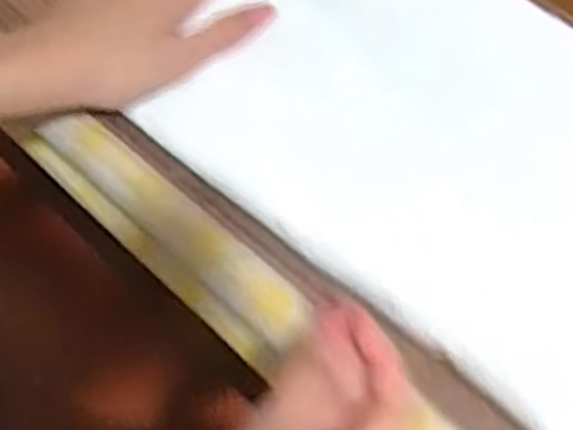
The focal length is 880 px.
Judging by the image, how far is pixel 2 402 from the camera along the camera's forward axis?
0.912 metres

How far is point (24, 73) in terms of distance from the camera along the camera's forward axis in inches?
14.77

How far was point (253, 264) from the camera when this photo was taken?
0.397 meters

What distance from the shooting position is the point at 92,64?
1.253 feet

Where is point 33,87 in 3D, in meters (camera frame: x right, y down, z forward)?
(-0.111, -0.056, 0.377)

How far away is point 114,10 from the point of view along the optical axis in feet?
1.281

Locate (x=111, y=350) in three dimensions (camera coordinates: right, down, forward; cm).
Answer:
(-18.6, 14.2, 92.8)

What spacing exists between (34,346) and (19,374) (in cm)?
3.3

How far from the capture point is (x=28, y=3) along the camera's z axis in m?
0.445

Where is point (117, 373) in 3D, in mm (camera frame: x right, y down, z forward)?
(-179, 166, 931)

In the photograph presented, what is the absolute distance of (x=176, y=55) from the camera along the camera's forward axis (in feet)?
1.313

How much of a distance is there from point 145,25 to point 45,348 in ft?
1.982

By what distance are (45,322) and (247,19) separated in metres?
0.594

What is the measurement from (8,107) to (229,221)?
0.110 metres

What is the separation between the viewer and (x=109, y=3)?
0.393 metres

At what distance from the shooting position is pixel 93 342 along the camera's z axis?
925 millimetres
